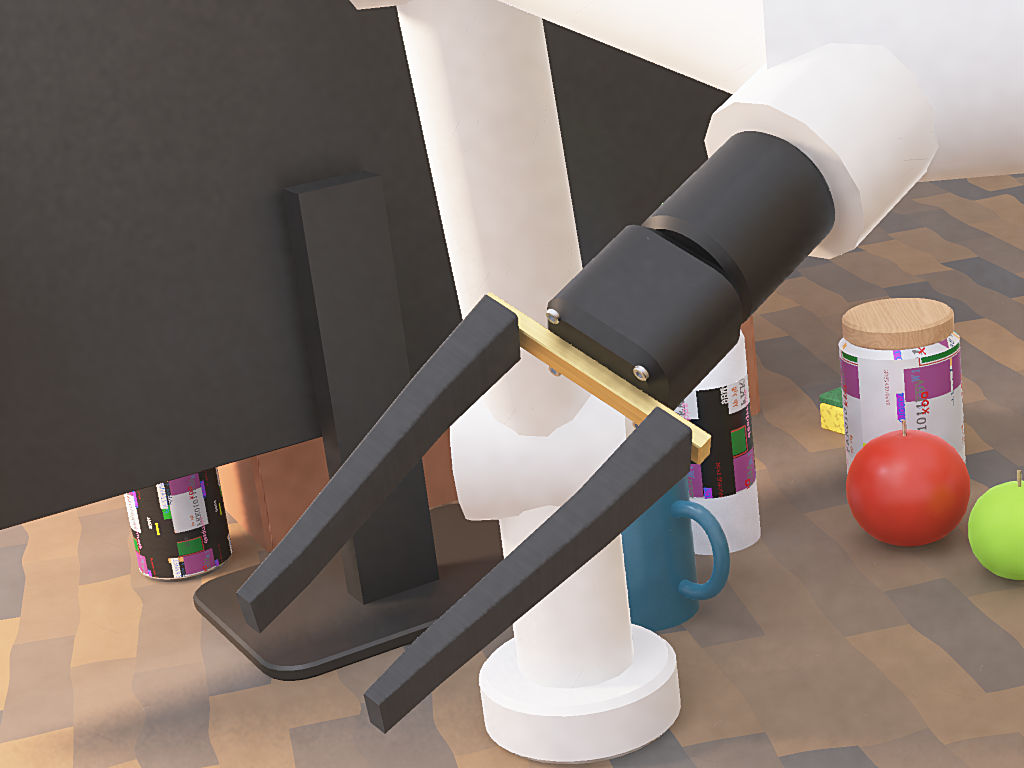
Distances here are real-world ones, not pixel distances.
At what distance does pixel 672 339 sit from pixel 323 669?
2.023ft

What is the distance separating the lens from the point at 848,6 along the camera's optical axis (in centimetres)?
60.9

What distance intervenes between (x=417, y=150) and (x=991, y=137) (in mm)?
599

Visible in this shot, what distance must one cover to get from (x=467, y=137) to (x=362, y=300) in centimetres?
31.4

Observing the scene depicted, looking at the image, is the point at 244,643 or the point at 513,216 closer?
the point at 513,216

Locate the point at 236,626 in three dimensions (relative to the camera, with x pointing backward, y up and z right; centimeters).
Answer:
(-118.4, -15.4, -17.5)

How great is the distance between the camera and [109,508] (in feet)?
4.730

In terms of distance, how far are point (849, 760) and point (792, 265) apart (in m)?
0.441

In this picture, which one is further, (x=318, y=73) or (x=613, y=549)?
(x=318, y=73)

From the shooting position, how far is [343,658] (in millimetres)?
1129

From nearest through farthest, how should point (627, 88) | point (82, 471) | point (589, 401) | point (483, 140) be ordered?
point (483, 140) < point (589, 401) < point (82, 471) < point (627, 88)

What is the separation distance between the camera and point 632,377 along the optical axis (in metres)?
0.563

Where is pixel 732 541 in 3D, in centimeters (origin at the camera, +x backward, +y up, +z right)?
(-122.2, -10.3, 14.5)

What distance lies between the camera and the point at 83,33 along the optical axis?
3.446 feet

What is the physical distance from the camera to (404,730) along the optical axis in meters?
1.048

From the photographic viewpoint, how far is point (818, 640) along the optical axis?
3.582 feet

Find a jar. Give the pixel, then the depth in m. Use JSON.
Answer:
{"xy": [900, 372], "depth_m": 1.236}

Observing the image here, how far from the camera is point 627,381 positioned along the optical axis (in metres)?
0.566
